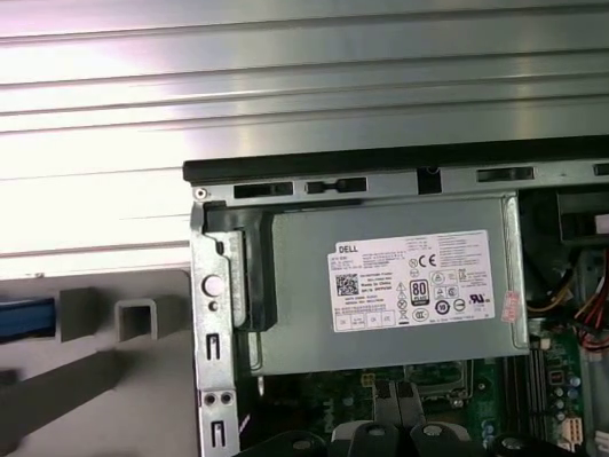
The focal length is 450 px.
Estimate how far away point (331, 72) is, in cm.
38.0
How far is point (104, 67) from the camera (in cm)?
37.5
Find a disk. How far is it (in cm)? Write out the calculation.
Location: (24, 321)
Opposite edges: (26, 300), (29, 337)
Apparent size = √((29 - 26)² + (337 - 300)²) = 37 px
Physical size ≈ 2.5 cm
Depth = focal length · physical size / apparent size = 450 · 2.5 / 37 = 30.4 cm
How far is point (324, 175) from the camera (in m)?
0.207
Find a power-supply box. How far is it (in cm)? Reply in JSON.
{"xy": [389, 280], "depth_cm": 21.6}
